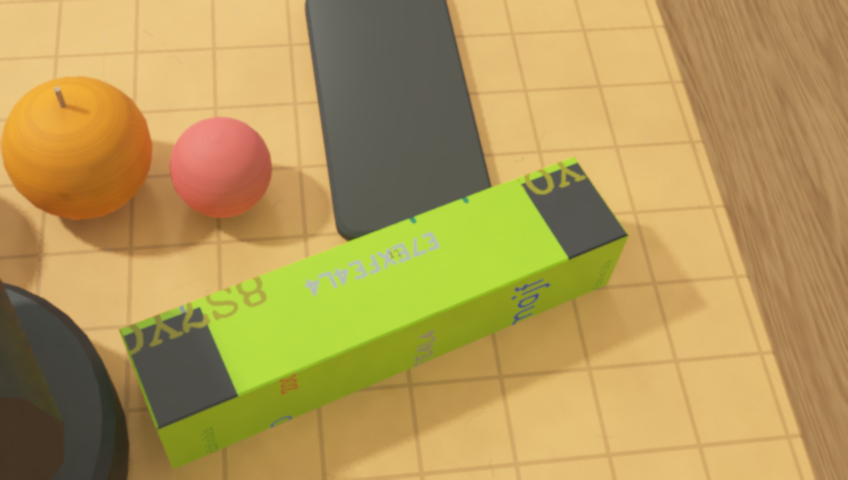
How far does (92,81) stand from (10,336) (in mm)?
172

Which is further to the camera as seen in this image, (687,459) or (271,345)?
(687,459)

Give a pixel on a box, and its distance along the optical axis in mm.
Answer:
(370, 308), 384 mm

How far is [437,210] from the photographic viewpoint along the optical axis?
409 millimetres

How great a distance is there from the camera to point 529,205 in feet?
1.35

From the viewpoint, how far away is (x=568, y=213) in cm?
41.2

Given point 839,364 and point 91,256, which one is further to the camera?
point 839,364

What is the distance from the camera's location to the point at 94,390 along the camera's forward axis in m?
0.37

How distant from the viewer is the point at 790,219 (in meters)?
1.45

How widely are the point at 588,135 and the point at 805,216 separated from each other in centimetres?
106.9

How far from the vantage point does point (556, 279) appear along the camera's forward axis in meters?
0.41

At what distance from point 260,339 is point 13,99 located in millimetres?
194

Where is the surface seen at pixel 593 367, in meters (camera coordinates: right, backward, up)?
(0.070, -0.423, -0.052)

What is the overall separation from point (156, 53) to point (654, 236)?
0.824 feet

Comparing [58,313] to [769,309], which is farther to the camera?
[769,309]

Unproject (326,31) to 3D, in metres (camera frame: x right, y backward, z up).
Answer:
(-0.047, -0.500, 0.101)

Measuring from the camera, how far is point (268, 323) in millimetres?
378

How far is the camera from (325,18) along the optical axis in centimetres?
50.5
